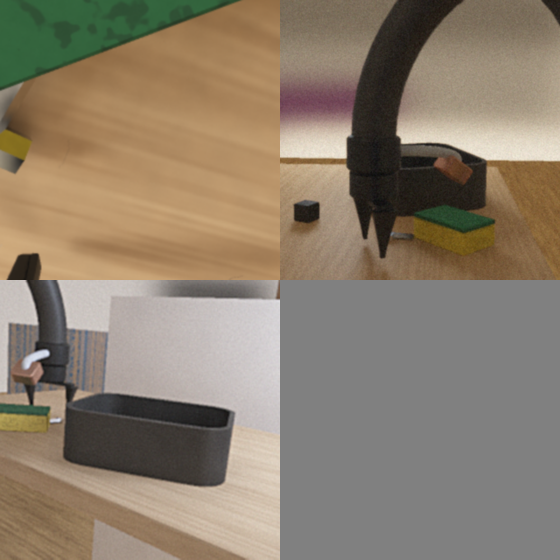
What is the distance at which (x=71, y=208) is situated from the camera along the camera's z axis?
0.426ft

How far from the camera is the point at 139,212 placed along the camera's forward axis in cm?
13.1

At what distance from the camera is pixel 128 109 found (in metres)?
0.110

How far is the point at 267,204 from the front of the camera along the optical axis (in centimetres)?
13.1

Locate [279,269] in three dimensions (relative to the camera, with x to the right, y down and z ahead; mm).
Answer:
(41, 38, 149)

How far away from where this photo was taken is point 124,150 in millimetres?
118

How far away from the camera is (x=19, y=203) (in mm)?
128

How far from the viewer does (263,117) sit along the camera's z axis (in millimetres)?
113

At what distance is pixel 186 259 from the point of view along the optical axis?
0.144 m

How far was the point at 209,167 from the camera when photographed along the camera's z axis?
0.122 m
